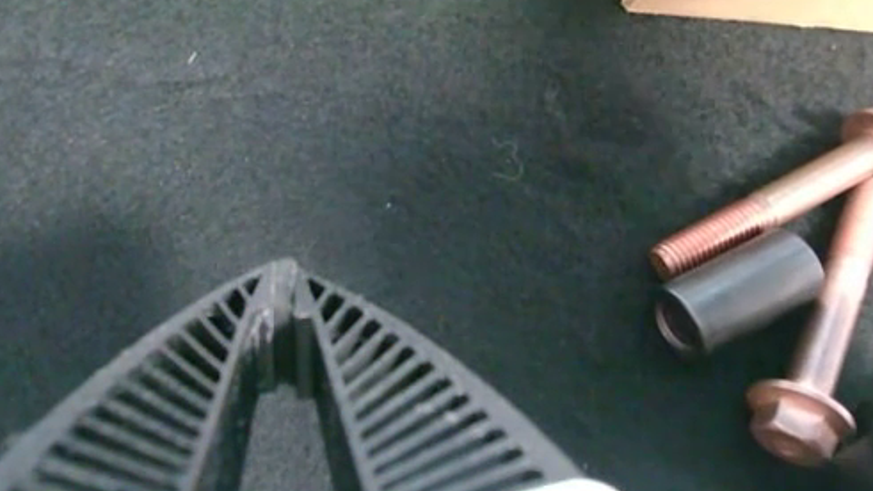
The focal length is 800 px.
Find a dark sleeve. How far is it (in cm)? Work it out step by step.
Location: (738, 292)
Endpoints: (660, 332), (813, 252)
Size in pixels = sqrt((813 - 660)^2 + (332 - 252)^2) = 173 px
True size: about 3.7 cm
Depth = focal length * true size / size in pixels = 800 * 3.7 / 173 = 17.1 cm
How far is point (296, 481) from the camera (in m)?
0.159
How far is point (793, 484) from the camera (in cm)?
16.5
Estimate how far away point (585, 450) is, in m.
0.165
